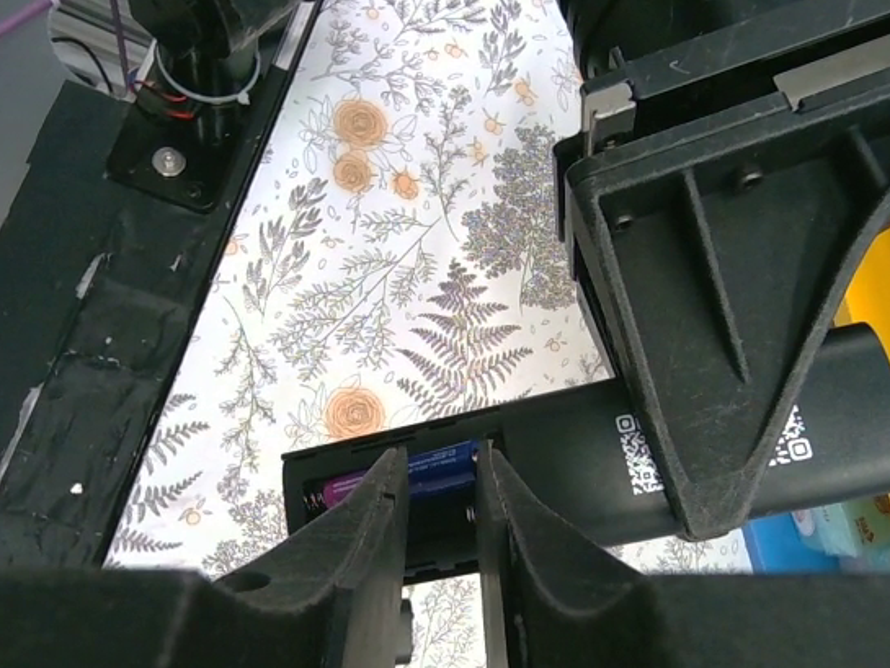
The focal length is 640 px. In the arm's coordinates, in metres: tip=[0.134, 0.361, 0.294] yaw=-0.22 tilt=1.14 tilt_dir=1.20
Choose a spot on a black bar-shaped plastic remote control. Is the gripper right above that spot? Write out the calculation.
Black bar-shaped plastic remote control: at (856, 417)
Spot straight below the gripper: (433, 465)
Gap right in the picture: about 0.084 m
Gap up in the picture: about 0.009 m
Picture right, in the arm's axes = (cos(yaw), sin(yaw)) = (cos(-0.22), sin(-0.22)) = (0.976, -0.218)
Picture up, in the arm's axes = (-sin(yaw), cos(yaw)) = (0.218, 0.976)
Move = gap right * picture right + gap up * picture up = 0.084 * (0.976, -0.218) + 0.009 * (0.218, 0.976) = (0.084, -0.010) m
Target = tip + move = (0.134, 0.361) + (0.084, -0.010) = (0.218, 0.351) m
Length of the move = sqrt(0.084^2 + (-0.010)^2) = 0.085 m
Lined up (within 0.02 m)? 0.085 >= 0.02, so no
